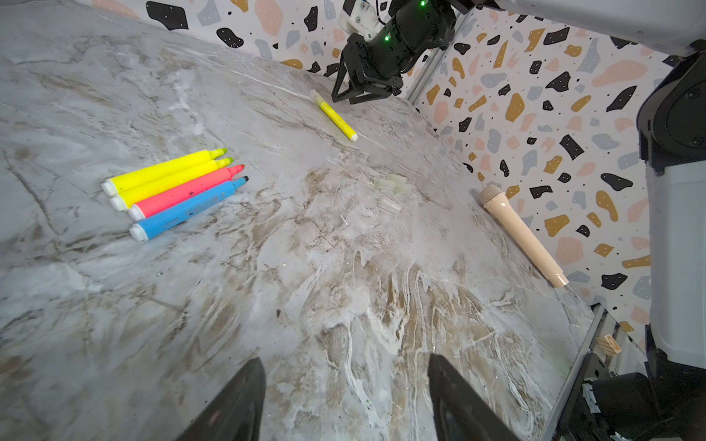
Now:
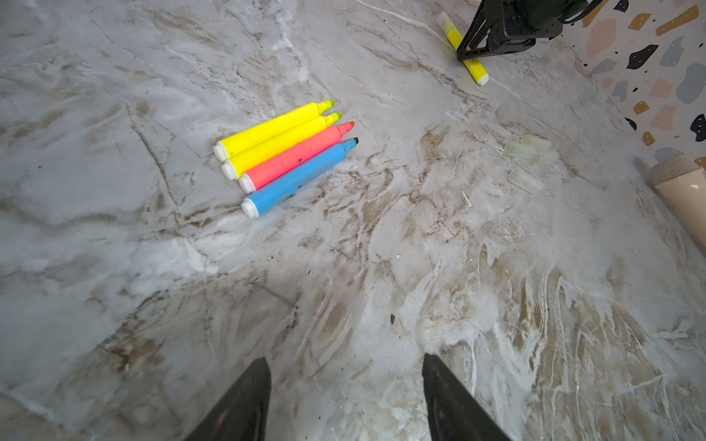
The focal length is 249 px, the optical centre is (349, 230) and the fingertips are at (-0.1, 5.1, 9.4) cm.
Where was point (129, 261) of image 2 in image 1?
out of view
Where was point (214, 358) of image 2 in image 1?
[93, 364]
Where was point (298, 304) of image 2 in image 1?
[186, 309]
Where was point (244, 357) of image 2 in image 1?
[128, 359]
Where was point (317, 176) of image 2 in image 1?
[209, 206]
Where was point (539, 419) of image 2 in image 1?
[404, 375]
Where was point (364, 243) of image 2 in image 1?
[253, 256]
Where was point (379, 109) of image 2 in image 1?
[269, 156]
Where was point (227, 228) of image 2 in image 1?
[114, 251]
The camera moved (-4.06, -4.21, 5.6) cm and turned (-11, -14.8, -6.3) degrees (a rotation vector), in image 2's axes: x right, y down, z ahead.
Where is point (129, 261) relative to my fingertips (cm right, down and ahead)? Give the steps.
In image 1: out of view, so can't triangulate
Estimated depth ≈ 15.2 cm
Right of the camera ≈ -13.4 cm
Down from the camera ≈ 1.7 cm
Offset = (right, down, depth) − fingertips = (-13.4, 1.7, 15.2) − (-0.1, 5.1, 9.4) = (-13.3, -3.4, 5.8) cm
If I closed now, would that point be between the fingertips? no
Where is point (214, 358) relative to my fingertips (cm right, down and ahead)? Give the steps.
In image 1: (93, 364)
Lens distortion: small
With the camera's turn undone = (93, 364) rotated by (11, 14.8, 6.3) degrees = (203, 271)
Parallax in y = 271 − 358 = -87 px
Pixels from centre = 271 − 230 = 41 px
Depth = (focal length × move down − pixels from centre × move ahead) ÷ parallax = (249 × (-4.21) − 41 × 5.6) ÷ (-87) = (-1048.29 − 229.6) ÷ (-87) = -1277.89 ÷ (-87) = 14.7 cm
Right of the camera ≈ -8.0 cm
Down from the camera ≈ 7.0 cm
Offset = (right, down, depth) − fingertips = (-8.0, 7.0, 14.7) − (-0.1, 5.1, 9.4) = (-7.9, 1.9, 5.3) cm
If I closed now, would that point be between the fingertips? no
